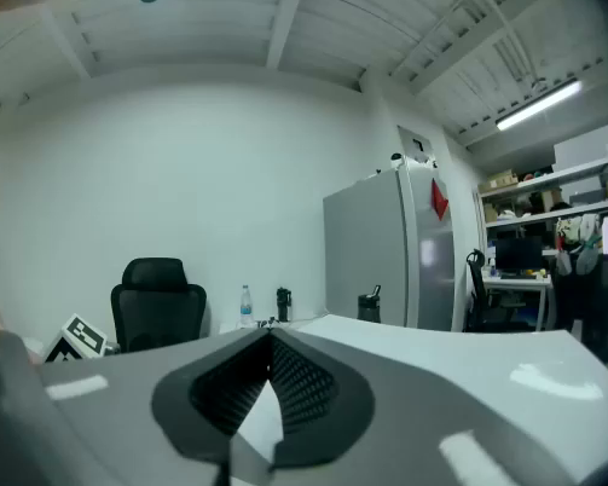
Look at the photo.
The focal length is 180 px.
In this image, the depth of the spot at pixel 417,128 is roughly 1423 mm.
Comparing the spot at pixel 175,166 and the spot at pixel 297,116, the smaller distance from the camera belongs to the spot at pixel 175,166.
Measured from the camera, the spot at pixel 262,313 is 1032 mm away.
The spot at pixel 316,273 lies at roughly 1170 mm from the camera.
